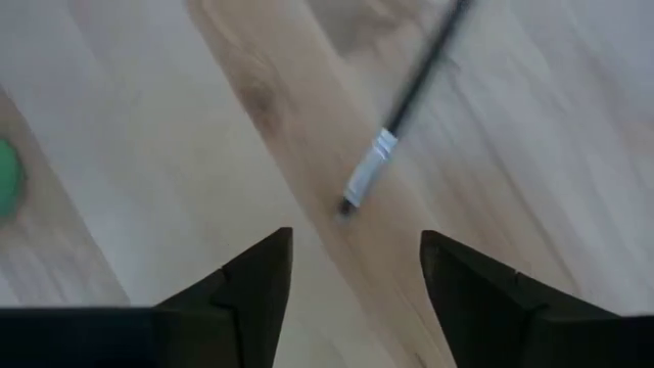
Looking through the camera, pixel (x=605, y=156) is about 126 mm away.
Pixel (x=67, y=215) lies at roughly 148 mm from the camera.
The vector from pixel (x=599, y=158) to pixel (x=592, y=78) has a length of 31 mm.
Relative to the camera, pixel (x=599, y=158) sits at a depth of 126 mm.
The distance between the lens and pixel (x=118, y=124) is 145 mm.
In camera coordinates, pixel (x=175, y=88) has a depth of 141 mm.
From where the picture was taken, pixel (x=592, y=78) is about 125 mm away.
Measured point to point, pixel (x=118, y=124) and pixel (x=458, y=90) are 144 mm apart.
